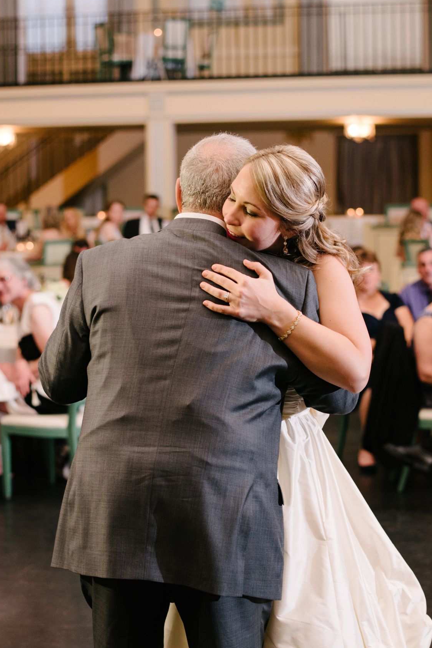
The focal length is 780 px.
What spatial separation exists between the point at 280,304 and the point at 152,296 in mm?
206

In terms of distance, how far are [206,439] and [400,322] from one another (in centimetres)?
372

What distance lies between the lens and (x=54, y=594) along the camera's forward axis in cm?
278

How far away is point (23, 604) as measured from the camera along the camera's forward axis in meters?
2.69

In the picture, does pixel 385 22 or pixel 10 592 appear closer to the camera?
pixel 10 592

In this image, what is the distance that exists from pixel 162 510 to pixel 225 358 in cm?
26

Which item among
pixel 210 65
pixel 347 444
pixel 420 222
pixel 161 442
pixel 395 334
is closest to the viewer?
pixel 161 442

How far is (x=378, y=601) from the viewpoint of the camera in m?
1.63

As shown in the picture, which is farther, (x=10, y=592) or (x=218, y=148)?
(x=10, y=592)

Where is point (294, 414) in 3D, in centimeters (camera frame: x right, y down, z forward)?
(16, 18, 154)

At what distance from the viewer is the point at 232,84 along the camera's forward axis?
33.9 ft

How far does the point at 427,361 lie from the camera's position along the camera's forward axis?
4077mm

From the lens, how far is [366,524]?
1.61 m

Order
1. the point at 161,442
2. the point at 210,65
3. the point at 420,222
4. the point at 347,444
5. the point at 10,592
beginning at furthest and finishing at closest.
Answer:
the point at 210,65 > the point at 420,222 > the point at 347,444 > the point at 10,592 > the point at 161,442

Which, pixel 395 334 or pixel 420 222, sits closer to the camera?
pixel 395 334

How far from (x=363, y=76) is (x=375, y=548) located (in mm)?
9417

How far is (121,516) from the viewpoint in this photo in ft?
4.08

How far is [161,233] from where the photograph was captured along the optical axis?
1.31 metres

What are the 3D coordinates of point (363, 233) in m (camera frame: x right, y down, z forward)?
(1.95, -1.19, 10.32)

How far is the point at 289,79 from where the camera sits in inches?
404

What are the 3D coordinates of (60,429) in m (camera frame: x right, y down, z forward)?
(-0.74, 0.51, 3.78)

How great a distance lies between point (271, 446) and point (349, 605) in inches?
17.1

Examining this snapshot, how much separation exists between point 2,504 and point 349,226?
7.78 metres
